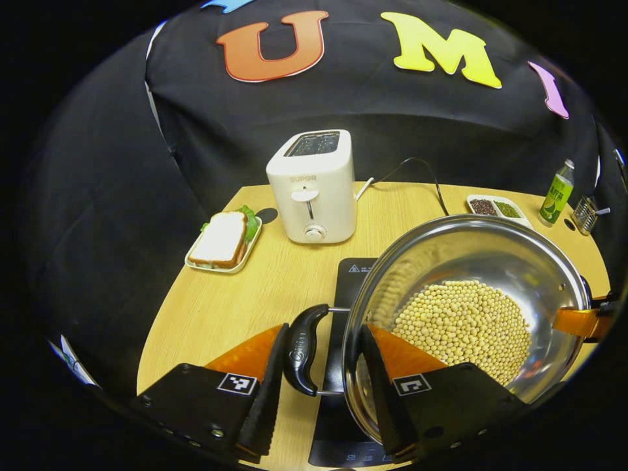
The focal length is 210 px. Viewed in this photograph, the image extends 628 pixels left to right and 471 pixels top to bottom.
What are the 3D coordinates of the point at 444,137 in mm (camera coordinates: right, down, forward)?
(343, -305, 423)

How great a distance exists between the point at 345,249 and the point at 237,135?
47.6cm

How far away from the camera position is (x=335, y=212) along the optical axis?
301 millimetres

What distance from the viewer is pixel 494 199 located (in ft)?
1.164

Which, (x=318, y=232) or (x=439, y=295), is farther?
(x=318, y=232)

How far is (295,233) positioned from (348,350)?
247 millimetres

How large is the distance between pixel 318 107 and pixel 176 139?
0.459 meters

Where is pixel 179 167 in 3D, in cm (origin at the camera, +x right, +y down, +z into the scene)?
(-45.5, -25.6, 56.2)

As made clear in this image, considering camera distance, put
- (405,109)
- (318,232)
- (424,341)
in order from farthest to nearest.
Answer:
(405,109) > (318,232) > (424,341)

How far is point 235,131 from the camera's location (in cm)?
49.8

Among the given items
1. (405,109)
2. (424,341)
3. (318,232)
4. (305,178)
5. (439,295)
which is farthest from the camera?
(405,109)

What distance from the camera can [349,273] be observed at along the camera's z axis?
244mm

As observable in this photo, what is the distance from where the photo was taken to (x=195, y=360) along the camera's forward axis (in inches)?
8.16

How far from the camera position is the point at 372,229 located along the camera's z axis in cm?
36.2

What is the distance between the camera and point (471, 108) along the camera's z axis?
334mm

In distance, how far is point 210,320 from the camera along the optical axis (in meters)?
0.258

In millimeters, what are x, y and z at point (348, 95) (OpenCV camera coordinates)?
(75, -388, 399)

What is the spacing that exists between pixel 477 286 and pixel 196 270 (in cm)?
43.1

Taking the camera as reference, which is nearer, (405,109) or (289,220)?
(289,220)

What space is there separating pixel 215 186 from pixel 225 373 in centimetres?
70.4

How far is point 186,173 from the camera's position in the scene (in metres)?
0.587

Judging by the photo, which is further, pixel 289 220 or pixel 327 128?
pixel 327 128

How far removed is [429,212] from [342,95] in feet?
1.241
